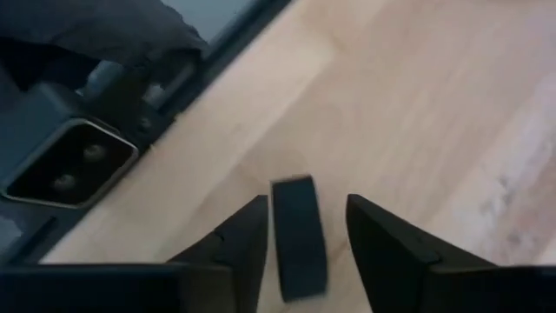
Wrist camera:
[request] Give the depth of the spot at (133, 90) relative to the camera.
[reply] About 13.4 cm.
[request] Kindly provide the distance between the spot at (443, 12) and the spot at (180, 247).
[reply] They're about 19.3 cm apart.
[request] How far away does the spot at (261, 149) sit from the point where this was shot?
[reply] Maybe 14.9 cm.
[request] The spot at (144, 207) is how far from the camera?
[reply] About 14.6 cm.
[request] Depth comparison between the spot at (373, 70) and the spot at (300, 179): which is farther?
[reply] Farther: the spot at (373, 70)
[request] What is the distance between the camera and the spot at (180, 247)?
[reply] The camera is 14.0 cm from the spot at (180, 247).
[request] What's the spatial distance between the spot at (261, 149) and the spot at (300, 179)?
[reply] Looks like 3.0 cm.
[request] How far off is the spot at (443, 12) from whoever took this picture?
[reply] The depth is 15.8 cm.
